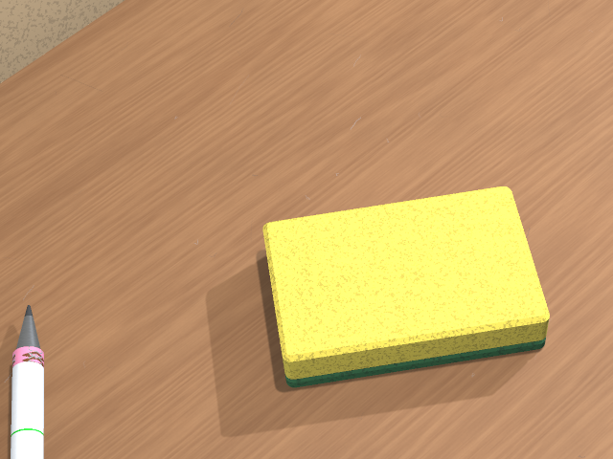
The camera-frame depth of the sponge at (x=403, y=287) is 52.0 centimetres.
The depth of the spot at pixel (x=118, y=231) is 57.6 centimetres.
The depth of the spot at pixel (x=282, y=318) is 51.4 centimetres.
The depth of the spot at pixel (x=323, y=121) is 60.8 centimetres.
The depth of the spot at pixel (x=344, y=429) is 51.0 centimetres.
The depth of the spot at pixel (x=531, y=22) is 63.8 centimetres.
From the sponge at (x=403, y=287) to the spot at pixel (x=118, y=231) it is 14.0 centimetres.
